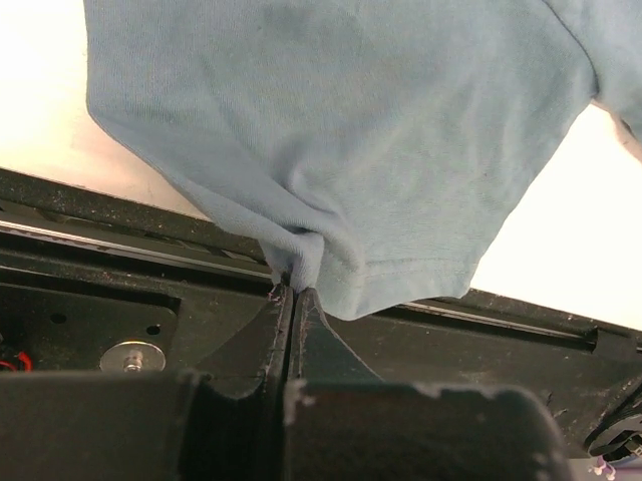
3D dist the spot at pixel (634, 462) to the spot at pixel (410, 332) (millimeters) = 387
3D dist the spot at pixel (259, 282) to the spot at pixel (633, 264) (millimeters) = 251
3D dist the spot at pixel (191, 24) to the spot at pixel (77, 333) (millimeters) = 143
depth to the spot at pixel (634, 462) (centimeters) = 46.3
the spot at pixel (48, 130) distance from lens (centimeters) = 15.4
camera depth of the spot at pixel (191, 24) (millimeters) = 148
